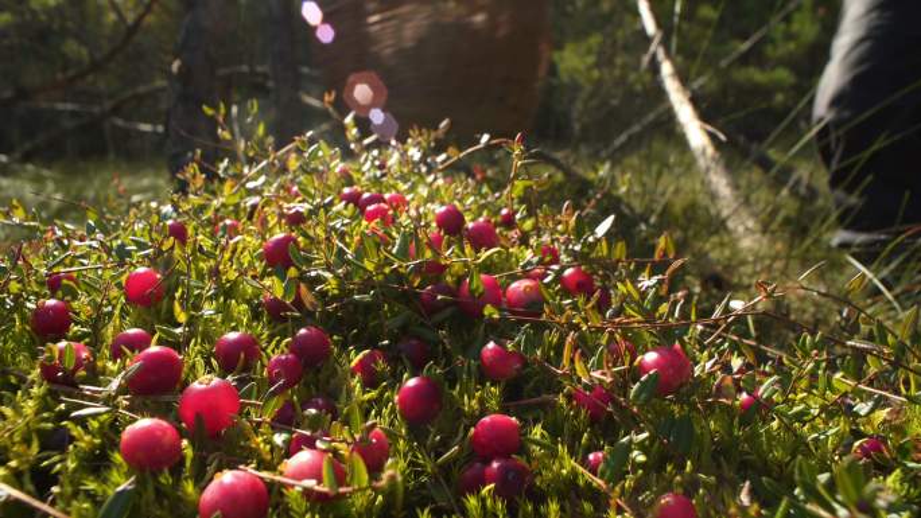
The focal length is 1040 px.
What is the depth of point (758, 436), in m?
0.240
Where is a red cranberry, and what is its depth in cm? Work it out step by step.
Position in the image: (311, 471)
Edge pixels: (286, 460), (344, 483)
Size in pixels = sqrt((344 - 286)^2 + (483 - 460)^2) = 62 px
Real size: about 1.2 cm
Distance from the camera = focal length * real size / size in pixels = 1040 * 1.2 / 62 = 20.1 cm
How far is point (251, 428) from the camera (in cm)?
22.3
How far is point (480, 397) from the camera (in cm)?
25.4
